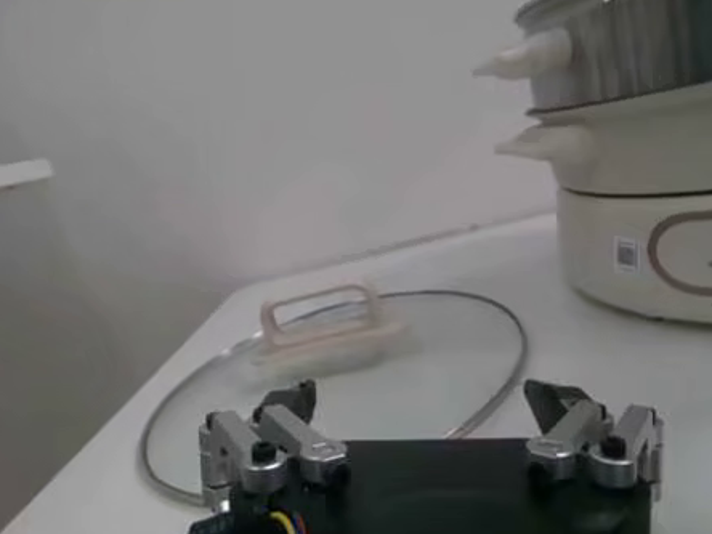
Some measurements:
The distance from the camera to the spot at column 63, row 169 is 0.761 metres.
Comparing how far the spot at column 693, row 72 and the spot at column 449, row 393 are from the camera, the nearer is the spot at column 693, row 72.
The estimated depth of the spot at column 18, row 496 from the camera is 0.938 metres.
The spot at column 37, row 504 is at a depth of 0.348 metres.
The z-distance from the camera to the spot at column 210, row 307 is 0.796 metres.
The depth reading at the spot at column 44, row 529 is 0.317 metres.
